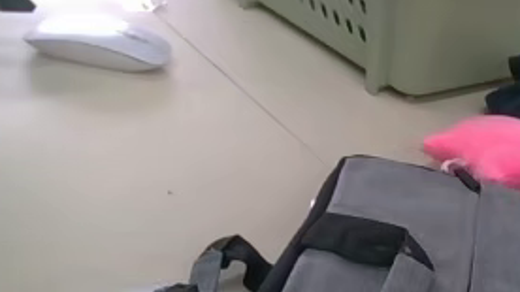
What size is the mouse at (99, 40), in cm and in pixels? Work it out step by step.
Physical size ≈ 10.2 cm
Edge pixels: (34, 27), (169, 54)
Apparent size = √((169 - 34)² + (54 - 27)²) = 138 px
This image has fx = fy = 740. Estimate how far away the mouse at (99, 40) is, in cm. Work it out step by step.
Depth = focal length · physical size / apparent size = 740 · 10.2 / 138 = 54.7 cm
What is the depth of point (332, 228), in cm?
38.4
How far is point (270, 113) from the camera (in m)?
0.57
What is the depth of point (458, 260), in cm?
38.2
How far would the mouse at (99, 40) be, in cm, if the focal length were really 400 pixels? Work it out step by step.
Depth = focal length · physical size / apparent size = 400 · 10.2 / 138 = 29.6 cm
